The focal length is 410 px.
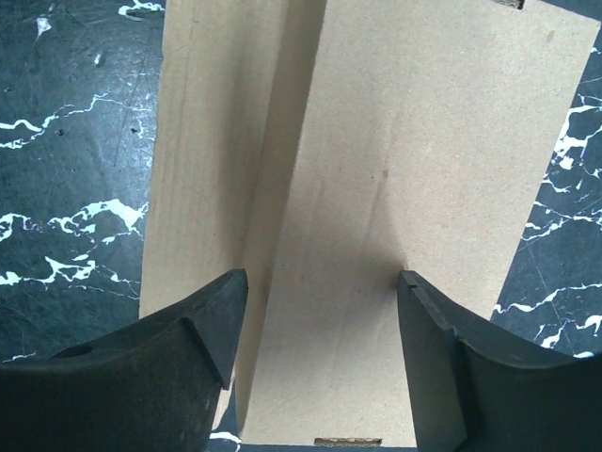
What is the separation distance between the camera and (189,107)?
169 mm

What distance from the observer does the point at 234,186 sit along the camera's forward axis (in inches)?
7.11

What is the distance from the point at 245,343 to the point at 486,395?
120 millimetres

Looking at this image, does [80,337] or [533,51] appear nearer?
[533,51]

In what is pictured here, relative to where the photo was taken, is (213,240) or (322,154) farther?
(213,240)

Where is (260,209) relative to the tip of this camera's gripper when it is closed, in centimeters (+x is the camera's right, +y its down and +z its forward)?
(-2.3, -2.6, 2.0)

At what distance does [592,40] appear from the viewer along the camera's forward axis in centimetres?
12.4

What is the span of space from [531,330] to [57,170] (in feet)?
0.833

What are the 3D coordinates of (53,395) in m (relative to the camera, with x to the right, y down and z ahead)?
(-0.030, 0.021, 0.052)

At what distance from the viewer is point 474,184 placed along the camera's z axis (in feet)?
0.449

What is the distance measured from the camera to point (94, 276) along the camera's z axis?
0.622 ft

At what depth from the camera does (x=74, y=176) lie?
175mm

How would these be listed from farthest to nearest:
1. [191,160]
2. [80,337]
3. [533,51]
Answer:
[80,337], [191,160], [533,51]

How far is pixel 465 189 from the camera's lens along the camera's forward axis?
0.137 m

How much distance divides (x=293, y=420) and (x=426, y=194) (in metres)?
0.103

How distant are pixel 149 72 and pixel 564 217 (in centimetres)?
21.1

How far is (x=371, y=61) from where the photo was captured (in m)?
0.121

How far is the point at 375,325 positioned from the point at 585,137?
146 mm

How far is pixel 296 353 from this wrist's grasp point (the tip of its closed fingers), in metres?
0.029

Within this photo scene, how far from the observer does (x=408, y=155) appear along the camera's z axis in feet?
0.431

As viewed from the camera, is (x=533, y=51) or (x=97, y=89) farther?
(x=97, y=89)

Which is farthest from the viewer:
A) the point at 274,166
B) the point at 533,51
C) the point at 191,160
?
the point at 191,160

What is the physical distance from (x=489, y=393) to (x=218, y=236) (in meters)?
0.145

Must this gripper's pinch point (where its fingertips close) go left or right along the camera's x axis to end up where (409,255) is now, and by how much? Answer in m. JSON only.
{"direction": "right", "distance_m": 0.032}

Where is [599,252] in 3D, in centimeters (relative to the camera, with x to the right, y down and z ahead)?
(16.9, 1.5, 21.4)

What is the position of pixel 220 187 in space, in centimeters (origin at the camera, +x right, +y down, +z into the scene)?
(-3.4, -1.6, 18.0)

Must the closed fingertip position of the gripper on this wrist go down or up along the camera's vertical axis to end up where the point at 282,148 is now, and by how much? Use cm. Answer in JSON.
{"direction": "up", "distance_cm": 4.7}
